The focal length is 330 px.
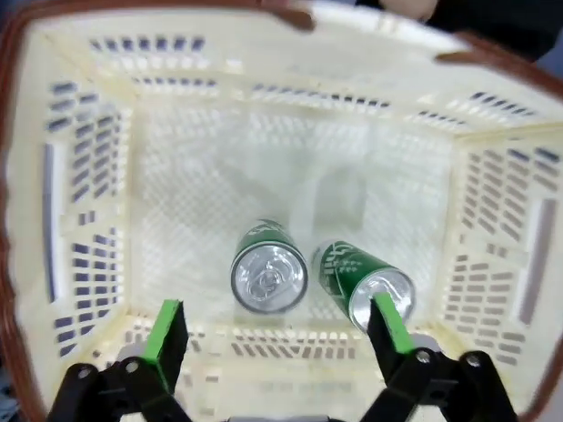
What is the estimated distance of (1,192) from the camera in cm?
11.9

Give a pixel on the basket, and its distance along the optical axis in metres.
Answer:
(79, 218), 0.215 metres

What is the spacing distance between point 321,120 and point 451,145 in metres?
0.159

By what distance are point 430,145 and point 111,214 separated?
0.339 metres

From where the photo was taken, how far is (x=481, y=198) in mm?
298

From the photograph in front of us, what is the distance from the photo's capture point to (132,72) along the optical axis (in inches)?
8.80

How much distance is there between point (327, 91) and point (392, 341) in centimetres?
20.3

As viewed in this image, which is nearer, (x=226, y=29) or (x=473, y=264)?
(x=226, y=29)

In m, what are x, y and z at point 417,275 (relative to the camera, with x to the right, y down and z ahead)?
(0.158, 0.074, 0.358)

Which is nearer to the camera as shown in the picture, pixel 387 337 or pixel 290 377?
pixel 387 337

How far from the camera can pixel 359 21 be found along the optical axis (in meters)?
0.129

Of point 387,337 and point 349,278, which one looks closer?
point 387,337

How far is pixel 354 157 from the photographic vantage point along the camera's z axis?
0.335 meters

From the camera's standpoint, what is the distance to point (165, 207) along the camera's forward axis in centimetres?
32.2

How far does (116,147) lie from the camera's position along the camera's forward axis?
276mm

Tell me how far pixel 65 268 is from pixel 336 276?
0.204 metres

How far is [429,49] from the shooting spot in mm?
140

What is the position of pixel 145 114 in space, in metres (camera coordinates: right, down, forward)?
(-0.137, -0.099, 0.307)
